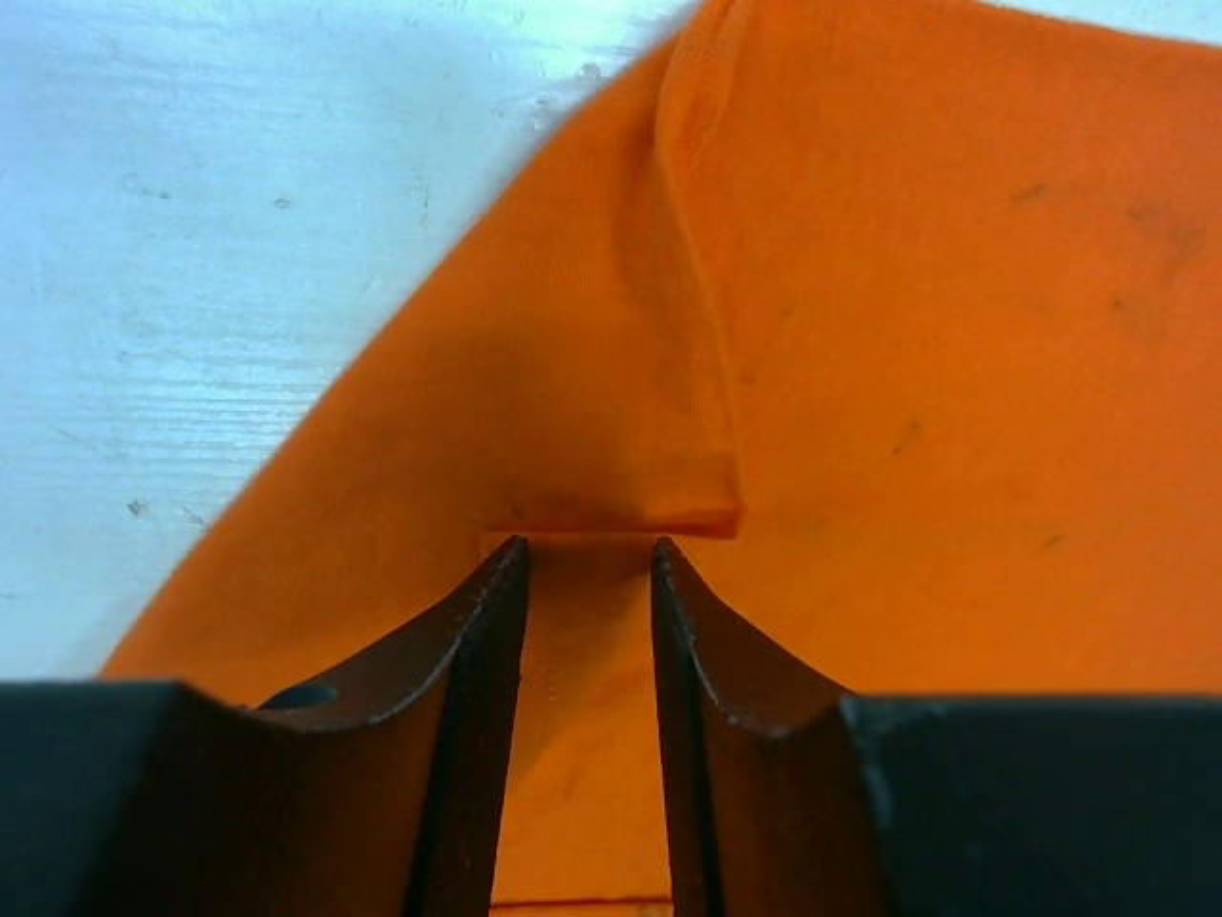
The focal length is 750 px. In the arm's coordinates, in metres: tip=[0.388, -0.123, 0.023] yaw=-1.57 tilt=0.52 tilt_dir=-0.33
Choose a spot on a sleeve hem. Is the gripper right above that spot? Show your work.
Sleeve hem: at (611, 522)
Spot straight below the gripper: (574, 561)
Offset right in the picture: about 0.008 m
Offset up in the picture: about 0.009 m
Picture right, in the arm's axes = (cos(yaw), sin(yaw)) = (cos(-1.57), sin(-1.57)) = (0.001, -1.000)
Picture up, in the arm's axes = (-sin(yaw), cos(yaw)) = (1.000, 0.001)
Move = offset right * picture right + offset up * picture up = 0.008 * (0.001, -1.000) + 0.009 * (1.000, 0.001) = (0.009, -0.008) m
Goal = tip + move = (0.388, -0.123) + (0.009, -0.008) = (0.397, -0.131) m
Length of the move = sqrt(0.009^2 + (-0.008)^2) = 0.012 m
Lined up (within 0.02 m)? 0.012 < 0.02, so yes
